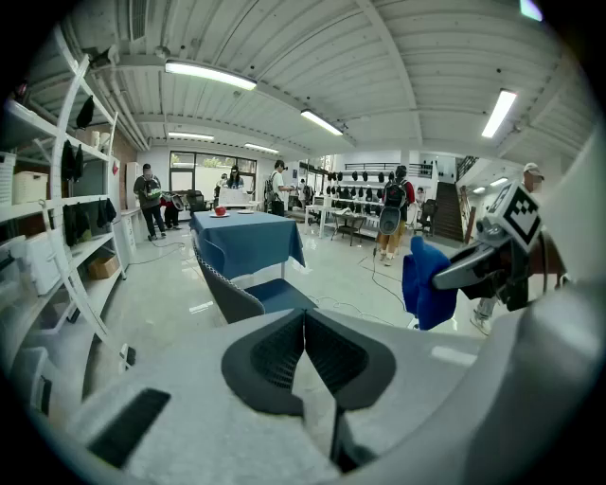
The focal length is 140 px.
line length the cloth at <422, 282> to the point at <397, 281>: 189 cm.
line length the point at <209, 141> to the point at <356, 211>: 532 cm.
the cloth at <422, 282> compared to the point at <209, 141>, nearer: The cloth at <422, 282>.
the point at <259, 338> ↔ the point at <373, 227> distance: 381 cm.
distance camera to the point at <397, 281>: 165 cm.
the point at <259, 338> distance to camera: 6 cm.
